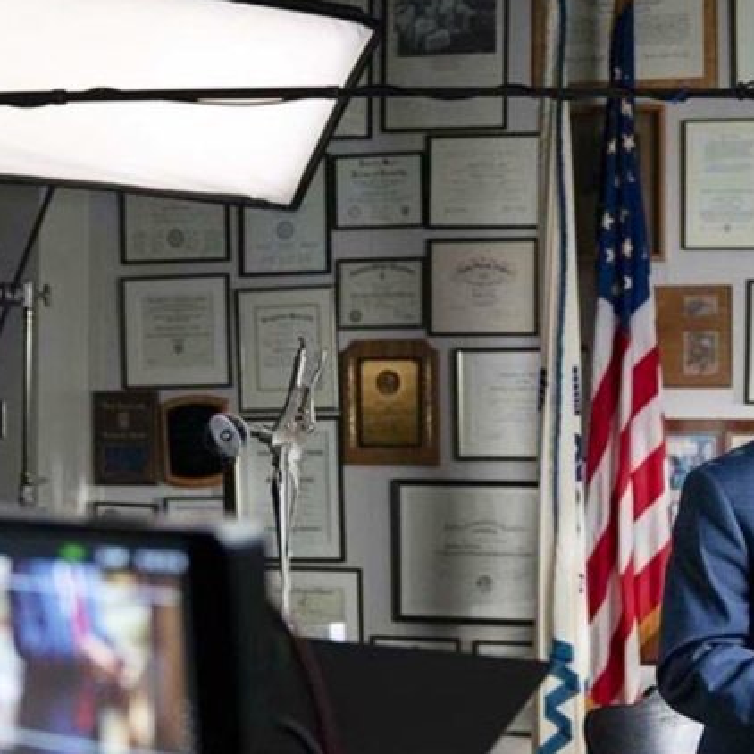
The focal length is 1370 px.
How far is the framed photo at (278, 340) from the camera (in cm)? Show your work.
Opposite edges: (268, 288), (268, 413)
True span: about 36.0 cm
Span in pixels = 413 - 288 = 125 px
Depth = focal length * true span / span in pixels = 1370 * 36.0 / 125 = 394.6 cm
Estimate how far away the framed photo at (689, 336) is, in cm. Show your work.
Opposite edges: (694, 285), (694, 388)
True span: about 28.2 cm
Span in pixels = 388 - 285 = 103 px
Depth = focal length * true span / span in pixels = 1370 * 28.2 / 103 = 375.1 cm
